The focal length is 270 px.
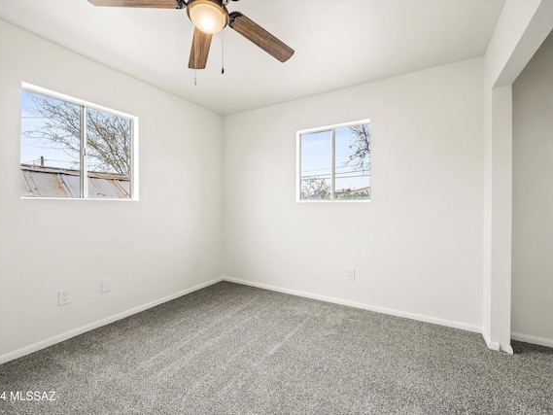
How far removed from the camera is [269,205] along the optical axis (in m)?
3.71

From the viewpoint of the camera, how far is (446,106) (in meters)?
2.55

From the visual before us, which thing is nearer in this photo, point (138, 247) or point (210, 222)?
point (138, 247)

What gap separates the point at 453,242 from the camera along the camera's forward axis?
2.54 m

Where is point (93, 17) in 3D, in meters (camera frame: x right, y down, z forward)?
(-1.33, -1.39, 2.00)

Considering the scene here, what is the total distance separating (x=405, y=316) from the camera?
2.77 meters

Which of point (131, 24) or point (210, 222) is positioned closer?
point (131, 24)

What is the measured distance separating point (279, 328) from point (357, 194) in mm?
1699

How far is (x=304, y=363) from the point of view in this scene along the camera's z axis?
1.98 metres

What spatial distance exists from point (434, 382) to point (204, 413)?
1466 mm

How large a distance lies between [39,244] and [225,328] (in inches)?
67.2

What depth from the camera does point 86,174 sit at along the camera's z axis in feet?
8.67

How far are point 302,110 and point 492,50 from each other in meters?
1.90

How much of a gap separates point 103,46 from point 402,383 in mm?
3485

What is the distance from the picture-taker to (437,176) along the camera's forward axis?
102 inches

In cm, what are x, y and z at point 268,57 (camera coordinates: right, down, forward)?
(-7, -138, 248)

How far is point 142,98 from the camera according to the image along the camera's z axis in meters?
3.02

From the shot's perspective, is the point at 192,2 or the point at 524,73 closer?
the point at 192,2

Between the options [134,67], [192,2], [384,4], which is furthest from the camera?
[134,67]

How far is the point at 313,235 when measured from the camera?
3362mm

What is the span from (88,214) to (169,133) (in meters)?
1.31

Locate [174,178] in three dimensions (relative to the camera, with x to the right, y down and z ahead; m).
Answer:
(-1.27, -0.36, 3.40)

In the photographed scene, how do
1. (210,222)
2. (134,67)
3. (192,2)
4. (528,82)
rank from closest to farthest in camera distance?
(192,2) → (528,82) → (134,67) → (210,222)
